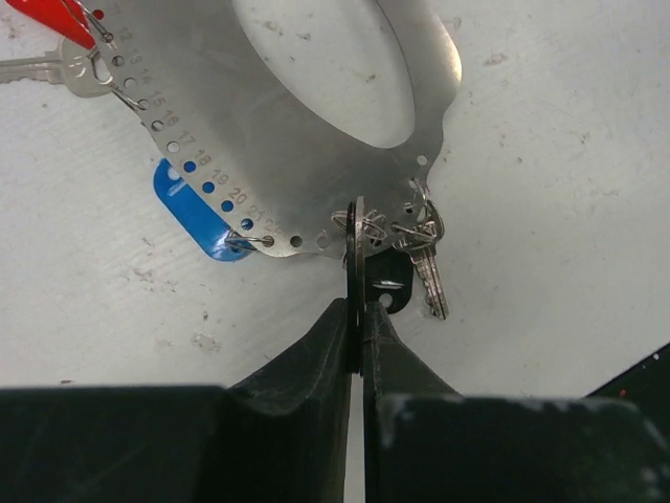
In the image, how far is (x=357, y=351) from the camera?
12.4 cm

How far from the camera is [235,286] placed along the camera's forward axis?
190mm

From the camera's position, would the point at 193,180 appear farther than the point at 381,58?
No

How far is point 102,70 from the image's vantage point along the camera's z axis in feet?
0.613

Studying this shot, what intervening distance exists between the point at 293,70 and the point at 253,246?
0.077m

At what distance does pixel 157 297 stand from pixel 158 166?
0.171 feet

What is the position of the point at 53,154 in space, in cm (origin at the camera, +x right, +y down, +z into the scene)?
(-10.9, -3.8, 18.6)

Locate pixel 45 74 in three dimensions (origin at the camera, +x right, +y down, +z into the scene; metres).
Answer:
(-0.112, -0.069, 0.186)

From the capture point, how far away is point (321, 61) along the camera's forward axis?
191mm

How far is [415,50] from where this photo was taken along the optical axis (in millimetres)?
192

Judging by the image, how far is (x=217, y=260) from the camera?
190 millimetres

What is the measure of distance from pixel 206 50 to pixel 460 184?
113 mm

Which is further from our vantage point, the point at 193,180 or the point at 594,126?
the point at 594,126

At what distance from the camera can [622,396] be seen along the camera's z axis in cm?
20.0

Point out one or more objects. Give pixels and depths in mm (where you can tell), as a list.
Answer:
- keyring (281, 157)
- separate silver key (22, 71): 185 mm
- keys (426, 268): 188 mm
- red tag (48, 16)
- blue tag (196, 204): 174 mm

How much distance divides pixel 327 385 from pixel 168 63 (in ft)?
0.441

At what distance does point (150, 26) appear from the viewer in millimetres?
163
